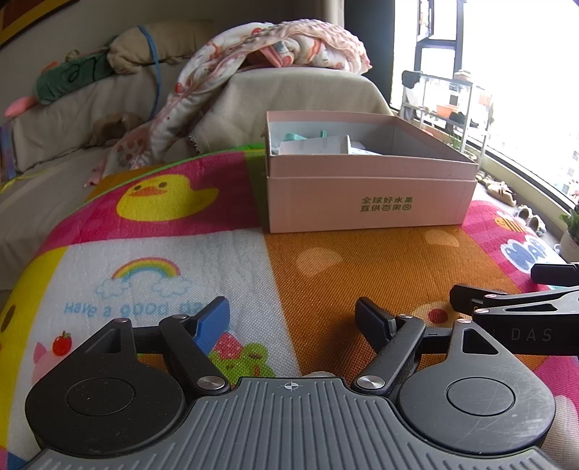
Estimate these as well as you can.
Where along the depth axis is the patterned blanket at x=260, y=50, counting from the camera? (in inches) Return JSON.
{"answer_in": 14.7}
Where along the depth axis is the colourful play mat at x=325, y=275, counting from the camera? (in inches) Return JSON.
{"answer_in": 7.3}
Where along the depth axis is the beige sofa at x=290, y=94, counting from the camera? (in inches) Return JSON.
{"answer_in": 15.3}
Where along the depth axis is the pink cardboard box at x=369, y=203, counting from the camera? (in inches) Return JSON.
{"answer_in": 8.4}
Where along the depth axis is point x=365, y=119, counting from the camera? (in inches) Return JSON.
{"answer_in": 13.9}
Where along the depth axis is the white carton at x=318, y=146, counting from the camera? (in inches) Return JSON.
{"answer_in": 9.5}
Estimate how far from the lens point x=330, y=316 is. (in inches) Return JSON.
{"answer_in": 6.2}
